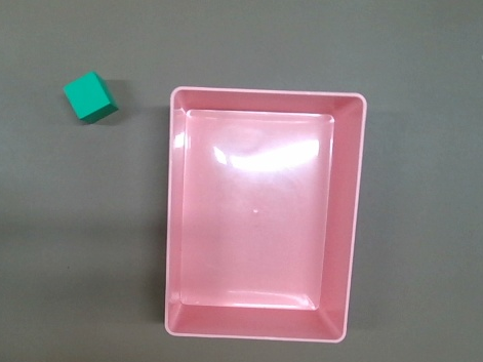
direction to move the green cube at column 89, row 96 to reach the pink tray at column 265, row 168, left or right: right
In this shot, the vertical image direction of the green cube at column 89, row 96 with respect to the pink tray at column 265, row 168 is up.
